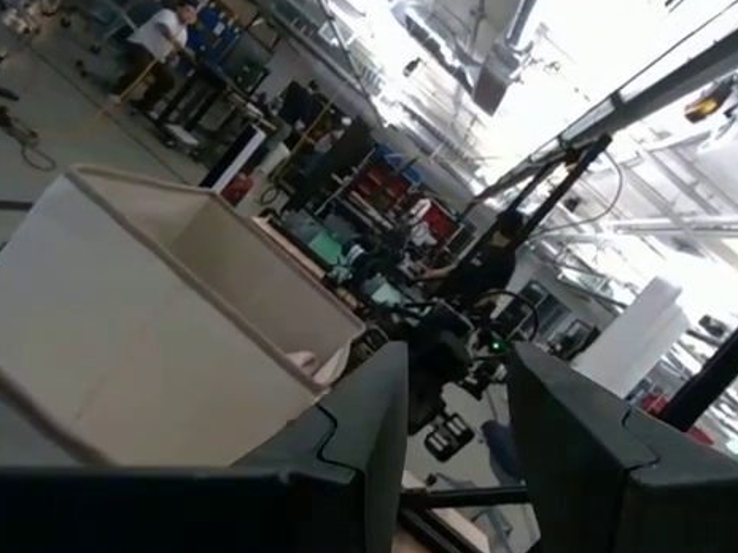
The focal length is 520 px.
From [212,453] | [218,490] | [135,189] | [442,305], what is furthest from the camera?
[442,305]

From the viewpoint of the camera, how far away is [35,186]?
3.052 metres

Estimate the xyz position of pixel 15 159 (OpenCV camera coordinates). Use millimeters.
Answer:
(-2032, -676, 3156)

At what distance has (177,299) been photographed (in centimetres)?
46.0

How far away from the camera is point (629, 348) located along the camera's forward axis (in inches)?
159.68

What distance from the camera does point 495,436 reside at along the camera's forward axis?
11.095 ft

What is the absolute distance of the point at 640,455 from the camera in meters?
0.059

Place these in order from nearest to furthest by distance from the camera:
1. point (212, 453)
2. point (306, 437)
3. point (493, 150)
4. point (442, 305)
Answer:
1. point (306, 437)
2. point (212, 453)
3. point (442, 305)
4. point (493, 150)

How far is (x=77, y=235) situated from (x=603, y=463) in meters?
0.501

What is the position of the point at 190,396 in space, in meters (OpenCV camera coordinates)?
(-0.154, 0.104, 0.463)

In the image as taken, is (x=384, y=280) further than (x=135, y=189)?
Yes

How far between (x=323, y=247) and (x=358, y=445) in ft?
6.966

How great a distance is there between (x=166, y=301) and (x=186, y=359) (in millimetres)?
54

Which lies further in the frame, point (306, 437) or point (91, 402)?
point (91, 402)

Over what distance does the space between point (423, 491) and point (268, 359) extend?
0.457 metres

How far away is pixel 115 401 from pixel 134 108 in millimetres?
5280

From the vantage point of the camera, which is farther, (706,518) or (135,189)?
(135,189)

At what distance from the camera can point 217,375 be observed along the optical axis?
0.458 m

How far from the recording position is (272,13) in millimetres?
4986

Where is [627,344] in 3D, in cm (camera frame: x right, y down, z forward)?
(213.7, 55.8, 406.0)

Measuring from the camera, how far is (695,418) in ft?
2.182

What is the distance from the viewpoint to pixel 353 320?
0.739m

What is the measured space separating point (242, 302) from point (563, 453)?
71.6 cm
